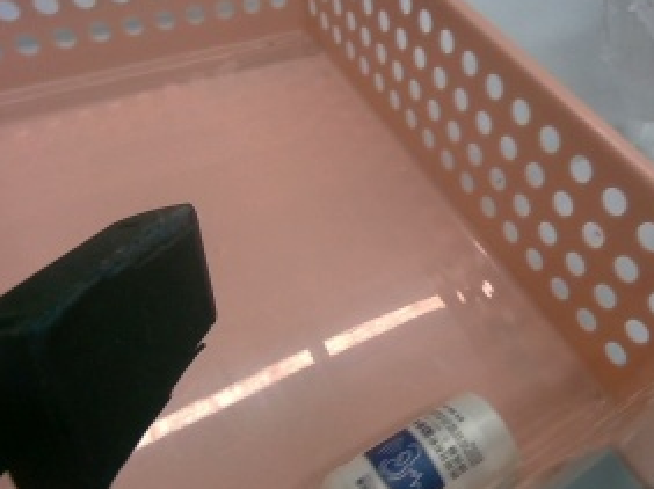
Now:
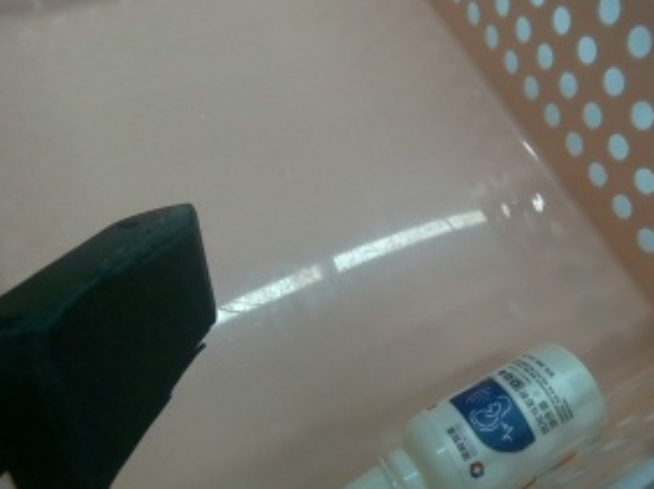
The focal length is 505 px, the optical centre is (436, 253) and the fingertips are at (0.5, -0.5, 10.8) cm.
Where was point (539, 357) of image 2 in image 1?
[452, 405]
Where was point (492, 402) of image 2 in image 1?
[403, 450]
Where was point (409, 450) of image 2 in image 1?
out of view
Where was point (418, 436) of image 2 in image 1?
out of view
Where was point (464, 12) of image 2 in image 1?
[403, 118]
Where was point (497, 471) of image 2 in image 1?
out of view
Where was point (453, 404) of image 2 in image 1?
[366, 456]
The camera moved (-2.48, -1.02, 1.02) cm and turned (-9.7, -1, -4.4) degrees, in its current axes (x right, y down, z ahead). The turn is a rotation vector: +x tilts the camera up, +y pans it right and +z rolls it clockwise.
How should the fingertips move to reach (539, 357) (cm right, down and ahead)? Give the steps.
Same point in image 1: (452, 405)
Lens distortion: small
Without the rotation = (452, 405) rotated by (9.7, 1, 4.4) degrees = (452, 317)
Parallax in x = 452 - 539 = -87 px
Pixels from centre = 452 - 436 = 16 px
Depth = (focal length * move right - pixels from centre * move ahead) / parallax = (505 * (-2.48) - 16 * 1.02) / (-87) = (-1252.4 - 16.32) / (-87) = -1268.72 / (-87) = 14.6 cm
Right of the camera = (x - centre x) * depth / focal length = (539 - 436) * 14.6 / 505 = 3.0 cm
Down from the camera = (y - centre y) * depth / focal length = (357 - 253) * 14.6 / 505 = 3.0 cm
Offset = (right, down, depth) - fingertips = (3.0, 3.0, 14.6) - (0.5, -0.5, 10.8) = (2.5, 3.5, 3.8) cm
Would closing now pinch that exact spot? no
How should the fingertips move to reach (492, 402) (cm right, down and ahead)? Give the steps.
Same point in image 1: (403, 450)
Lens distortion: small
Without the rotation = (403, 450) rotated by (9.7, 1, 4.4) degrees = (402, 354)
Parallax in x = 402 - 492 = -90 px
Pixels from centre = 402 - 436 = -34 px
Depth = (focal length * move right - pixels from centre * move ahead) / parallax = (505 * (-2.48) - (-34) * 1.02) / (-90) = (-1252.4 - (-34.68)) / (-90) = -1217.72 / (-90) = 13.5 cm
Right of the camera = (x - centre x) * depth / focal length = (492 - 436) * 13.5 / 505 = 1.5 cm
Down from the camera = (y - centre y) * depth / focal length = (402 - 253) * 13.5 / 505 = 4.0 cm
Offset = (right, down, depth) - fingertips = (1.5, 4.0, 13.5) - (0.5, -0.5, 10.8) = (1.0, 4.5, 2.7) cm
Would closing now pinch that exact spot? no
